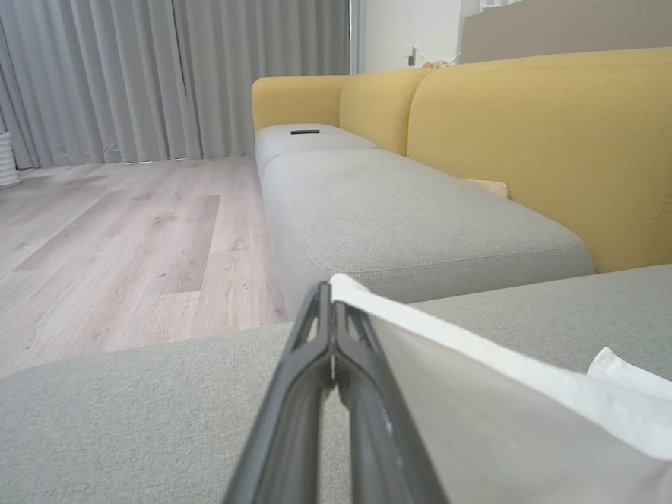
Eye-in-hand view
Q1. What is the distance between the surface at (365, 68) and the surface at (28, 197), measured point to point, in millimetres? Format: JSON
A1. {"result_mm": 2638}

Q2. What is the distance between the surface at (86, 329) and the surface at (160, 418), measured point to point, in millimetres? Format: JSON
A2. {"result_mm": 931}

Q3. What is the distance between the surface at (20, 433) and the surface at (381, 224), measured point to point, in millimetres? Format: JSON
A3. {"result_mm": 579}

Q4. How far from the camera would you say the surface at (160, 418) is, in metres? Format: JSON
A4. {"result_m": 0.275}

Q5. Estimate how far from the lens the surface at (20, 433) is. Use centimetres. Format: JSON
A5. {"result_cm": 26.7}

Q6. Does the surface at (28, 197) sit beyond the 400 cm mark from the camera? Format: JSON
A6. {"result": false}

